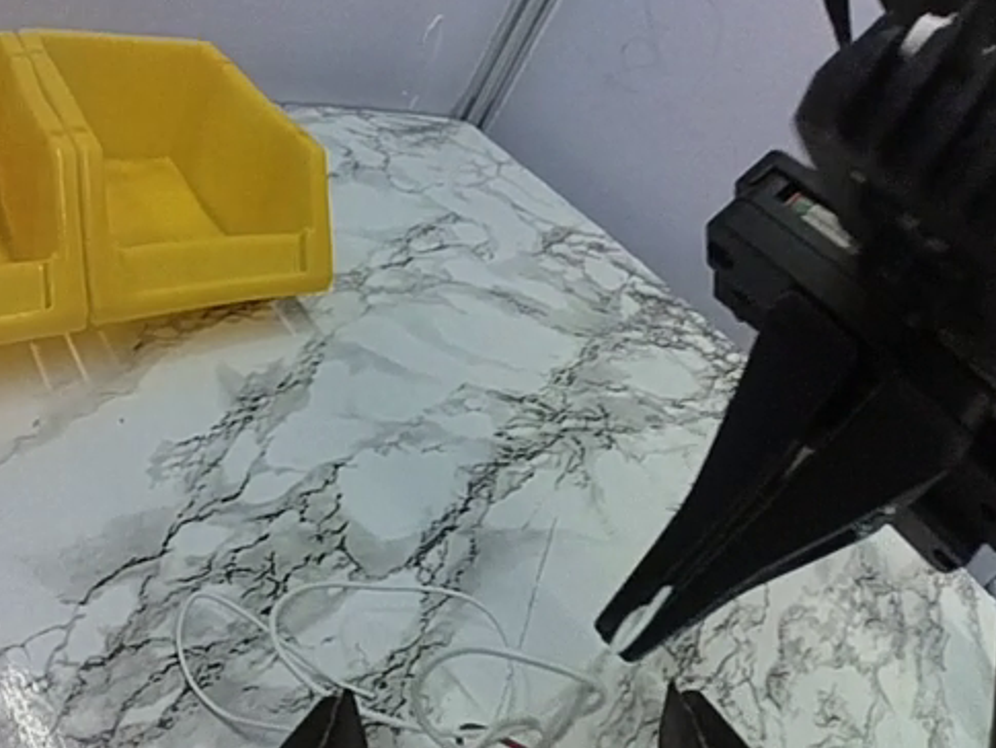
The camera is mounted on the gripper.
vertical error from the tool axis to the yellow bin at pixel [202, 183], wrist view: Up by 3.1 centimeters
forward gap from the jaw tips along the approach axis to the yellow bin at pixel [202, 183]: 31.1 centimeters
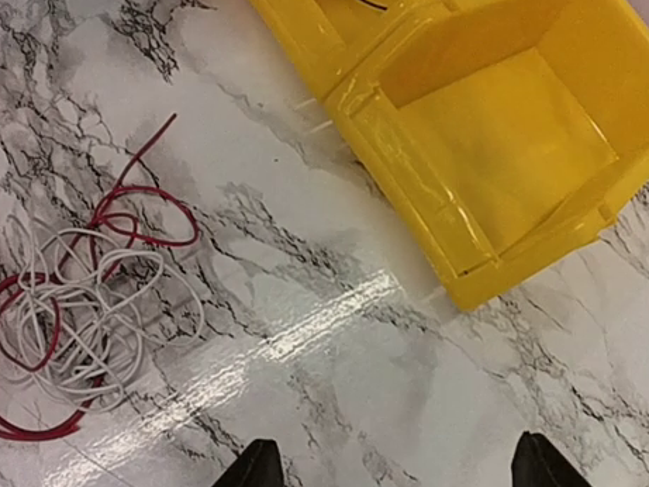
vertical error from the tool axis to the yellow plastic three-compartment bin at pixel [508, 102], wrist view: Up by 2.5 centimeters
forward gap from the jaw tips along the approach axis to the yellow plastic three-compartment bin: 23.0 centimeters
